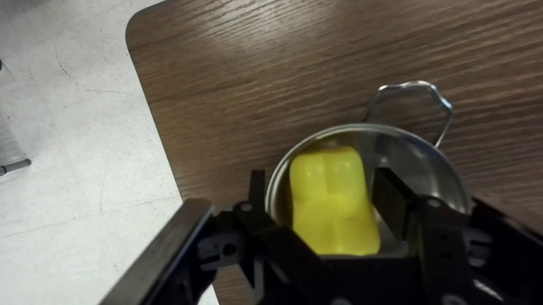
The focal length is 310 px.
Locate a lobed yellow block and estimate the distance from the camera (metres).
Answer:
(330, 201), 0.157 metres

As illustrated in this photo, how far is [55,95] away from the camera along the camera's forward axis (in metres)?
1.074

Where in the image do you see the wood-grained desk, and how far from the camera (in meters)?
(237, 85), 0.195 meters

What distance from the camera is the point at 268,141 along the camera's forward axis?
200mm

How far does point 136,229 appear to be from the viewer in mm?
1157

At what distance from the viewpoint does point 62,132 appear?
1.107 m

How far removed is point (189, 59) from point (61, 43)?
3.544ft

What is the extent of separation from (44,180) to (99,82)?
18.54 inches

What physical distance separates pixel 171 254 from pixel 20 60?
4.330 ft

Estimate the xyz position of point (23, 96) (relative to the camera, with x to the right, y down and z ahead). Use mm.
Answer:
(-878, -201, 1099)

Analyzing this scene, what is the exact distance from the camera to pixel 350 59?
178 millimetres

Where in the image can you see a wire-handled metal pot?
(417,167)

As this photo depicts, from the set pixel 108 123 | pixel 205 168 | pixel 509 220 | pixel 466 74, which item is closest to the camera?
pixel 509 220

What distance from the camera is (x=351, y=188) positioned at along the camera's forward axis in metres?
0.158

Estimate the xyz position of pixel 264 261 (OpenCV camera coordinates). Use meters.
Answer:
(-0.002, 0.034, 0.097)

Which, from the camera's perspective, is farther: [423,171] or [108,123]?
[108,123]

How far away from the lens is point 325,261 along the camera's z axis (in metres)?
0.092

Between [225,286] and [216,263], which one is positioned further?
[225,286]

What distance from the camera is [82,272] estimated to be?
49.57 inches

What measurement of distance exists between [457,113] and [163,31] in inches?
7.16
